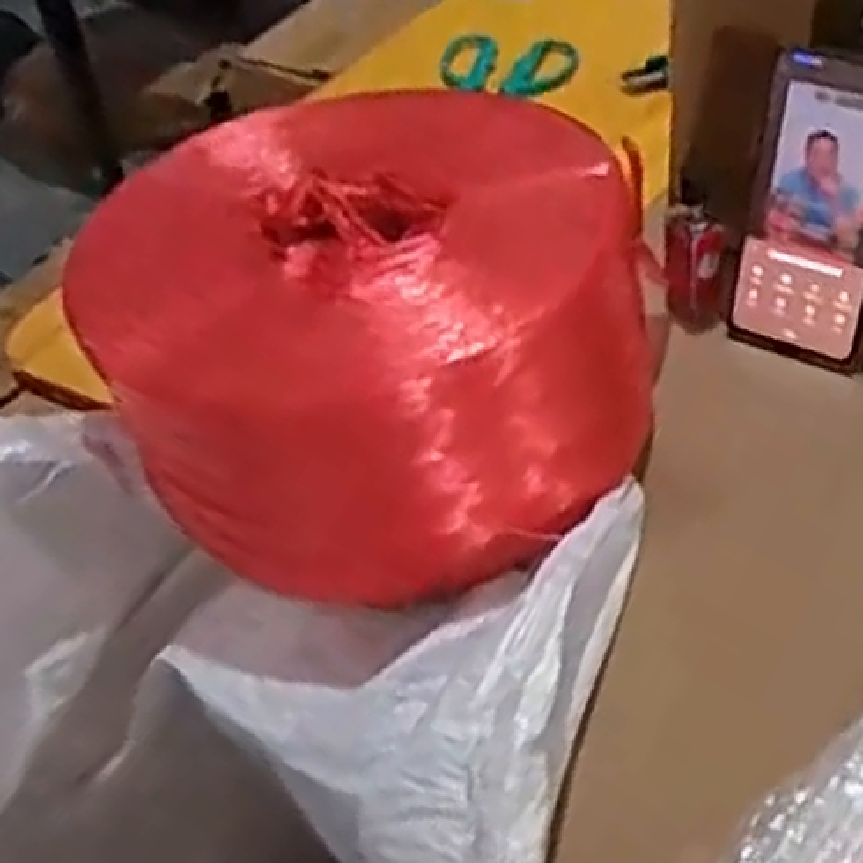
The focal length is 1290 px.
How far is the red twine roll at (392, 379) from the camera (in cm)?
64.2
